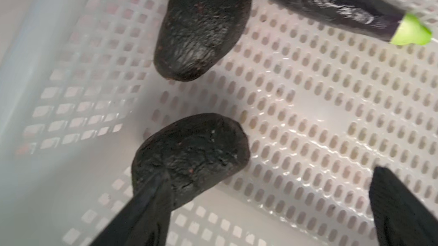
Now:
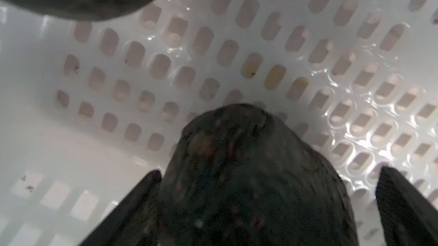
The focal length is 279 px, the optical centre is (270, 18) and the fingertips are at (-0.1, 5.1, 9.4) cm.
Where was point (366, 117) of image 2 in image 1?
[285, 137]
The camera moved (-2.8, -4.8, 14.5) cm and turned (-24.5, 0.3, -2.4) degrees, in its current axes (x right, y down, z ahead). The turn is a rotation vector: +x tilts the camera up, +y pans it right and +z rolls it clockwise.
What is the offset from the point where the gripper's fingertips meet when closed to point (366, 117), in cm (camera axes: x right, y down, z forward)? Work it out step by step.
Match in image 1: (285, 137)
Lens distortion: small, but non-square pixels can throw off triangulation
Depth ≈ 10.7 cm
Right of the camera ≈ 3.7 cm
Down from the camera ≈ 3.5 cm
From the fingertips = (right, down, depth) - fingertips = (3.7, 3.5, 10.7) - (-0.1, 5.1, 9.4) = (3.8, -1.6, 1.3) cm
Would the fingertips close on that exact spot? no
